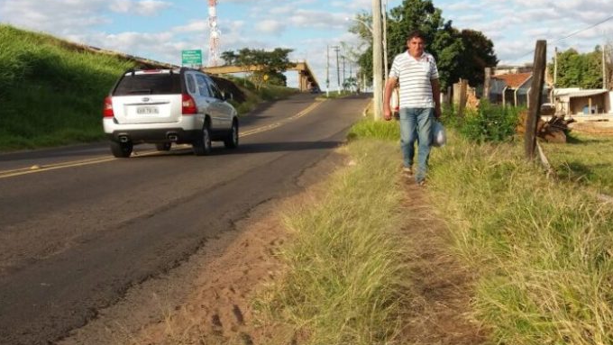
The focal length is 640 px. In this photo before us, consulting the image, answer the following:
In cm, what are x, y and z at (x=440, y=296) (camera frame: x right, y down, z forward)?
(74, 68, 357)

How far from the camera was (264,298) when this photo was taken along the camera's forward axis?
357 centimetres

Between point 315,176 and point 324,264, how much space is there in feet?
20.3

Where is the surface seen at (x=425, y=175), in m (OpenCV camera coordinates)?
(1.42, 0.03, 7.72)

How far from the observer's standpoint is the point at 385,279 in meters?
3.41

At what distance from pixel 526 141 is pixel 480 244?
4415mm

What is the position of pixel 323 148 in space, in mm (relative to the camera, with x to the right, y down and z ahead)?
(406, -597, 15643)

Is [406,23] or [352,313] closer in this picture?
[352,313]

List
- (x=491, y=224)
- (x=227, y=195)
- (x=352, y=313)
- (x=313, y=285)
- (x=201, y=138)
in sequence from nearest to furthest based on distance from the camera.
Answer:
(x=352, y=313)
(x=313, y=285)
(x=491, y=224)
(x=227, y=195)
(x=201, y=138)

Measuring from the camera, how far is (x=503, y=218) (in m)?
4.37

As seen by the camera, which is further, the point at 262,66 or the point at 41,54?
the point at 262,66

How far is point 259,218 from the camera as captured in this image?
254 inches

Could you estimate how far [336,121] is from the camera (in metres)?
34.8

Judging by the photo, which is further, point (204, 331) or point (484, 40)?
point (484, 40)

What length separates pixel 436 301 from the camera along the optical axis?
3477mm

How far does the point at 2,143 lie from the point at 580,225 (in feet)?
51.4

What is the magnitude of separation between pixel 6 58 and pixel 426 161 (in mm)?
18281

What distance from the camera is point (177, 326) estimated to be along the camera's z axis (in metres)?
3.35

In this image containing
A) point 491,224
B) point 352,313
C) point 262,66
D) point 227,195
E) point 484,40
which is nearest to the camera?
point 352,313

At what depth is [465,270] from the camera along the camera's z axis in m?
3.99

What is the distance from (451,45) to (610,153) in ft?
111

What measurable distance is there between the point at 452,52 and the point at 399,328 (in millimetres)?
48348

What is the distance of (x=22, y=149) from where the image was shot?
16.6 meters
